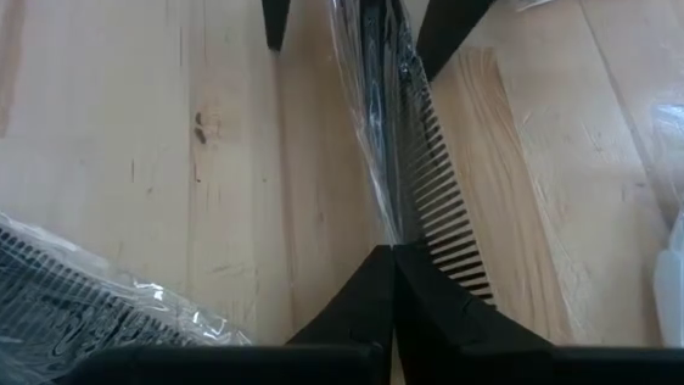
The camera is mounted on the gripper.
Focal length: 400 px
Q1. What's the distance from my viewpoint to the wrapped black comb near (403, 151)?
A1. ~104 millimetres

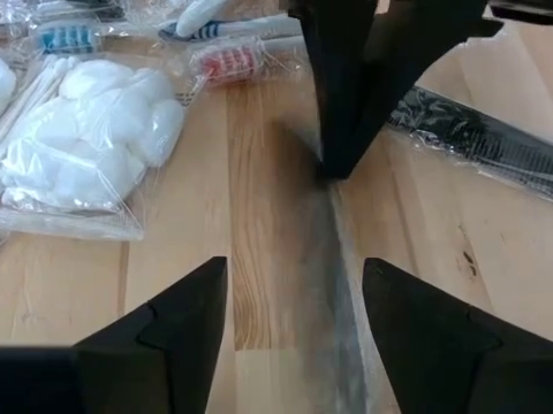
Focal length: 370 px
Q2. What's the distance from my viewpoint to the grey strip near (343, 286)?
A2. ~156 millimetres

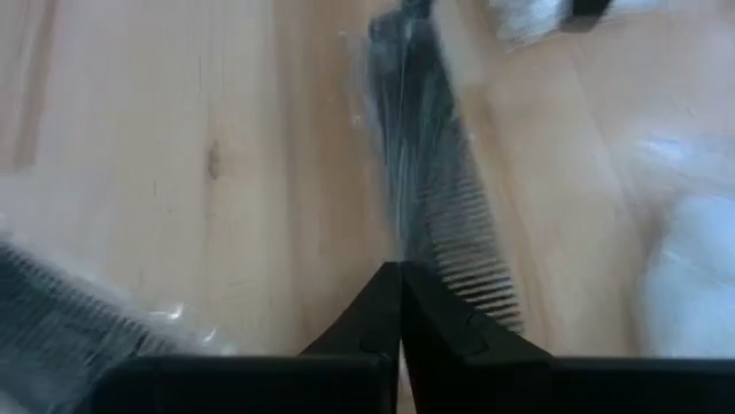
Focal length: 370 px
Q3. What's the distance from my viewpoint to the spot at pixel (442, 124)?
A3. ~146 millimetres

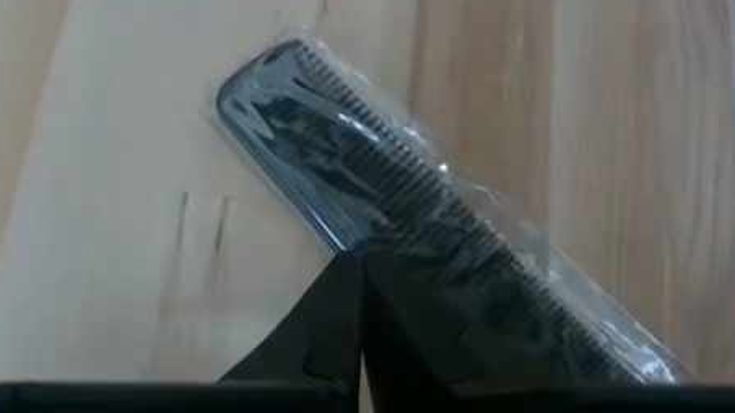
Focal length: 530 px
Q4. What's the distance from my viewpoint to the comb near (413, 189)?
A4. ~126 millimetres

